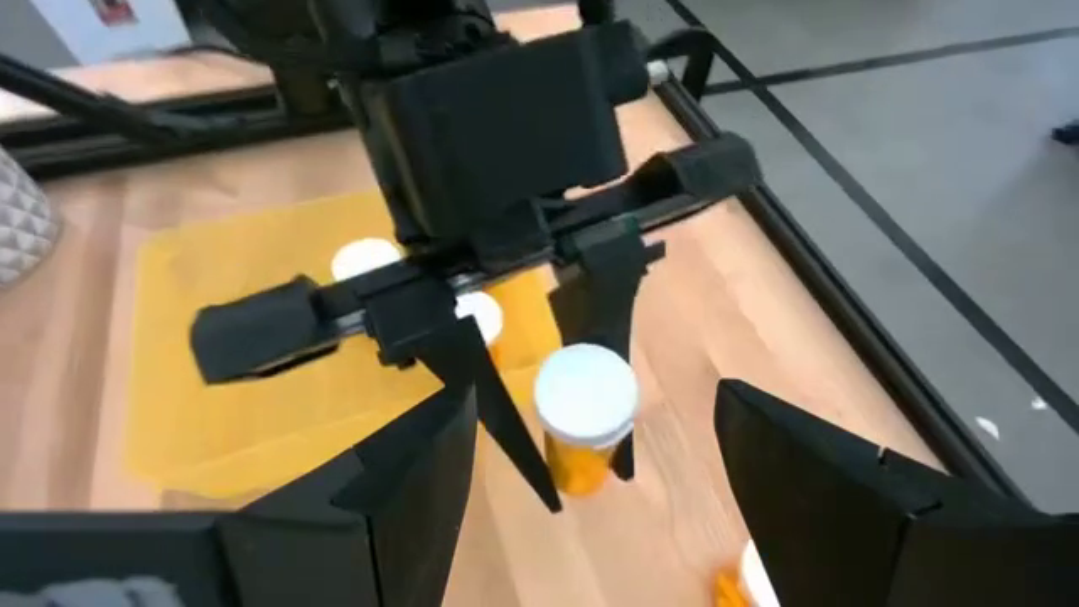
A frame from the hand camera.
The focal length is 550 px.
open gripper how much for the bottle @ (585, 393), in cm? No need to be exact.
Approx. 2 cm
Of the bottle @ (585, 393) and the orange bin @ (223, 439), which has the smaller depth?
The bottle
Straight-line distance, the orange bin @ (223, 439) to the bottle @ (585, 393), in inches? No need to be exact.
Approx. 13 in
